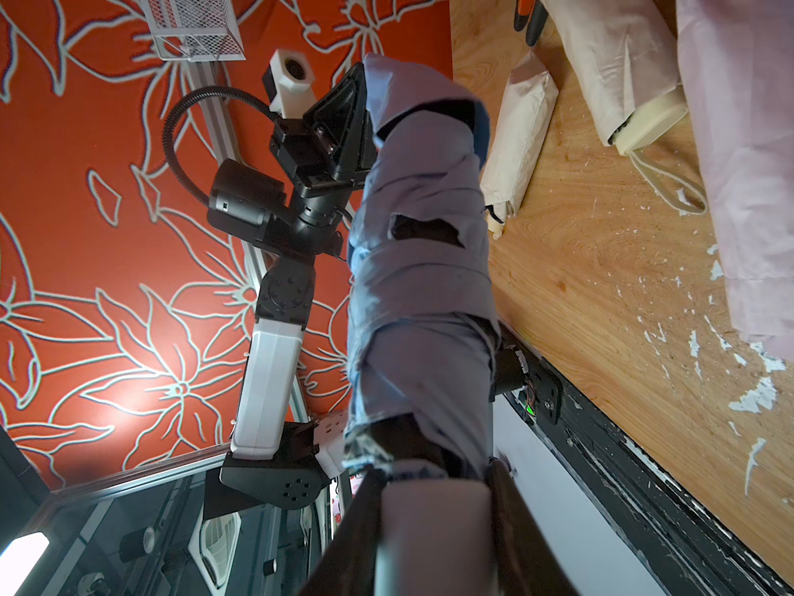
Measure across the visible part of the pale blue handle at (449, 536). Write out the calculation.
Real size ≈ 2.4 cm
Endpoints: (381, 536), (492, 536)
Apparent size = 492 - 381 = 111 px
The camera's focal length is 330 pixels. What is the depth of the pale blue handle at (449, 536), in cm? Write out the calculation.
Distance = focal length * real size / apparent size = 330 * 2.4 / 111 = 7.1 cm
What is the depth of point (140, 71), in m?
0.53
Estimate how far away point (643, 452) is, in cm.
34.3
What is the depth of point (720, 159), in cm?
18.3
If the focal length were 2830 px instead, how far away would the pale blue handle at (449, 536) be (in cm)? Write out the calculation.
Distance = focal length * real size / apparent size = 2830 * 2.4 / 111 = 61.2 cm
